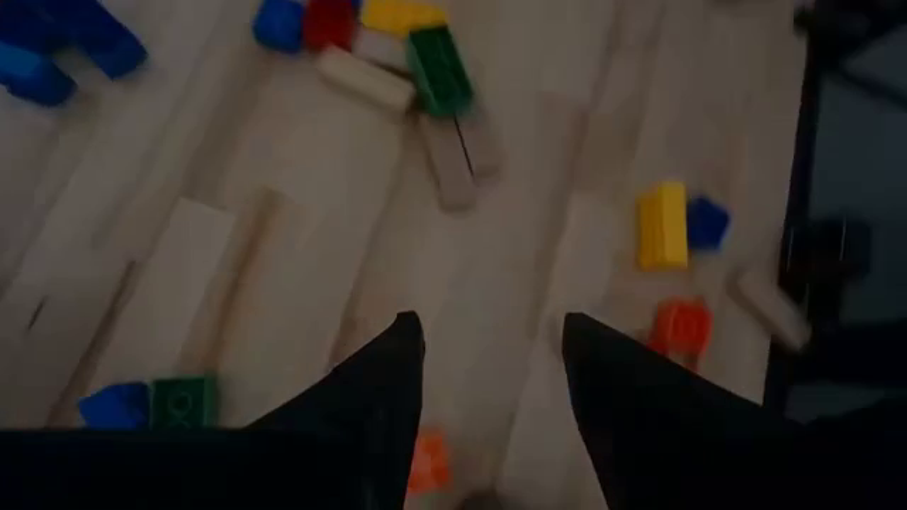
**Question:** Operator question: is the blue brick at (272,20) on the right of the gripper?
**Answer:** no

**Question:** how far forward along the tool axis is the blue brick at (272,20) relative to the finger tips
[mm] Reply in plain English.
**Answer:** The axial distance from the jaws to the blue brick at (272,20) is 275 mm.

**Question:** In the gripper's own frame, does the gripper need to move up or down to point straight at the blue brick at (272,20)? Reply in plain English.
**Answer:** In the gripper frame, pointing straight at the blue brick at (272,20) requires the gripper to move up.

